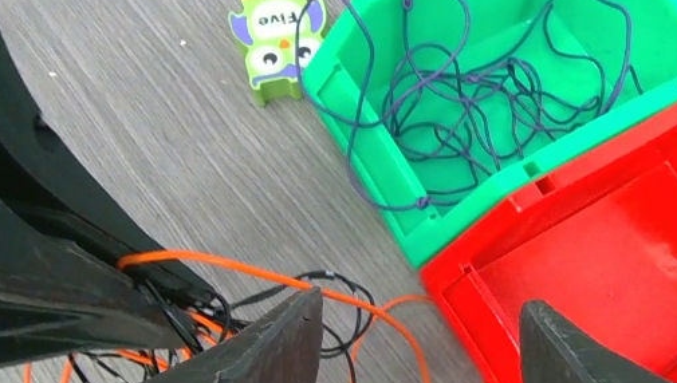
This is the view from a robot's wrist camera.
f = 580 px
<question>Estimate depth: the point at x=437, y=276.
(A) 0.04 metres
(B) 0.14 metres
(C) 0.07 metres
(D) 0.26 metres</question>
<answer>(D) 0.26 metres</answer>
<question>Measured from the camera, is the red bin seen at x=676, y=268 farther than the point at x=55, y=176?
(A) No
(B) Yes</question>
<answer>(B) Yes</answer>
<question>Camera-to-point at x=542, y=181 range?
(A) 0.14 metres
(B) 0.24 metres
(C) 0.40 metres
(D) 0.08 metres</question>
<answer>(B) 0.24 metres</answer>
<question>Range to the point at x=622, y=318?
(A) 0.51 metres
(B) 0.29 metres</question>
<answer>(B) 0.29 metres</answer>
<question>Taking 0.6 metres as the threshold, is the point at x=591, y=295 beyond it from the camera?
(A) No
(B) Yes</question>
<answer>(A) No</answer>
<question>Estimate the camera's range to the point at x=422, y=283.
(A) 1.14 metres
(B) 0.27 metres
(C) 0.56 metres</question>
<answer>(B) 0.27 metres</answer>
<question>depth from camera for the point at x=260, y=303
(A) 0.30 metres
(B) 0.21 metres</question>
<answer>(A) 0.30 metres</answer>
